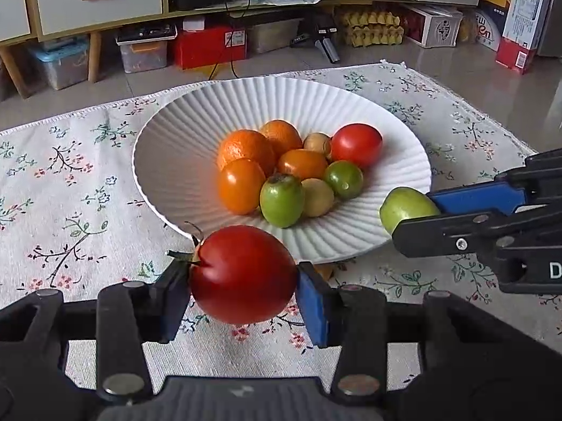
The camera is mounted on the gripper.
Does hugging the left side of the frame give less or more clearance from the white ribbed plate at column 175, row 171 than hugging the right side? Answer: Less
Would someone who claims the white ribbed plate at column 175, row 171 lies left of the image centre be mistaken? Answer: No
